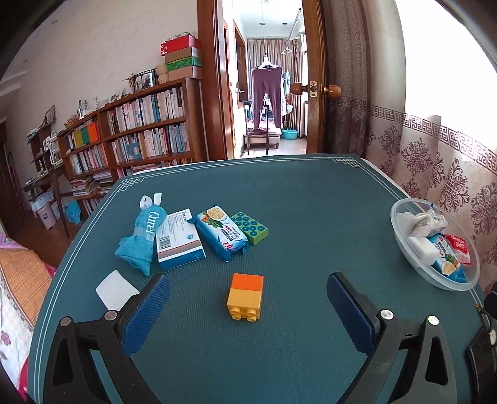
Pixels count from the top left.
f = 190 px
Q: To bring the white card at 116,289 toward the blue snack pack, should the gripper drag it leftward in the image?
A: no
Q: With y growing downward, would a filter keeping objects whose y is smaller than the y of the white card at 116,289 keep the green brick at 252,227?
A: yes
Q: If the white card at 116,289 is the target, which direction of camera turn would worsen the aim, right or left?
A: right
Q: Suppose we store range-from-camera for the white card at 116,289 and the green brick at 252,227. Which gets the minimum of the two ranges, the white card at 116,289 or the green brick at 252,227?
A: the white card
